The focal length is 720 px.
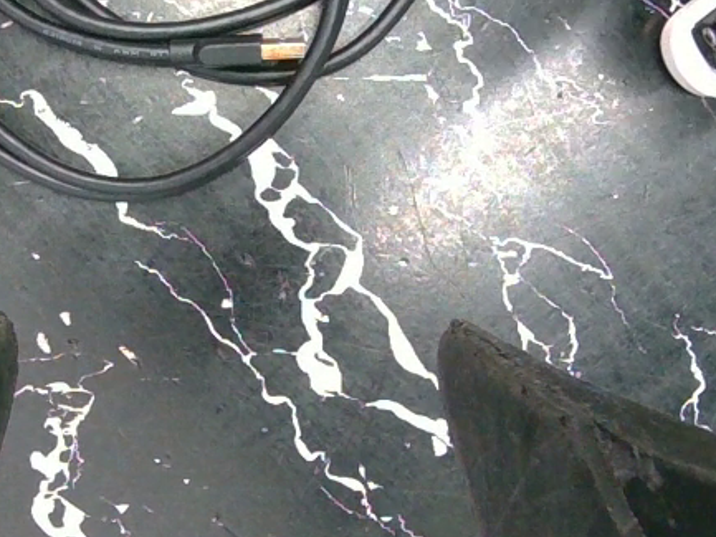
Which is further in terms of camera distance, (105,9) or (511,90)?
(511,90)

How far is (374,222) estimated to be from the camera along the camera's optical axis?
0.762ft

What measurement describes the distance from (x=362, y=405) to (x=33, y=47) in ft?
0.52

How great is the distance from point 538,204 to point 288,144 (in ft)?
0.27

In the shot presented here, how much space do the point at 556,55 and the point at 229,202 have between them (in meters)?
0.11

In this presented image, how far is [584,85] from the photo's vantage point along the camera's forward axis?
0.23m

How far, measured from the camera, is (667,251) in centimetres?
24.9

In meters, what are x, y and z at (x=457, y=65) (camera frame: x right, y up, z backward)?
(0.029, 0.062, -0.225)

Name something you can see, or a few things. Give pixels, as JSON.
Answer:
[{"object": "coiled black cable", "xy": [96, 19]}]

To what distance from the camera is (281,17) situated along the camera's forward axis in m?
0.21

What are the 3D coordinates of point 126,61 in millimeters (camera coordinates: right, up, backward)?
(-69, 62, -205)

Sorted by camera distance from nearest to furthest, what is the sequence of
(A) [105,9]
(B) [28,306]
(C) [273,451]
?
(A) [105,9], (B) [28,306], (C) [273,451]

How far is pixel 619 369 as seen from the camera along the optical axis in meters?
0.26

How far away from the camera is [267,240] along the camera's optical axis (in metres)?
0.23

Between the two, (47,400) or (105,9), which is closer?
(105,9)

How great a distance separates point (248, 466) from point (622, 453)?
0.584 ft

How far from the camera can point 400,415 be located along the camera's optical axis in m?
0.25

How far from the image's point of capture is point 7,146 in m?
0.20
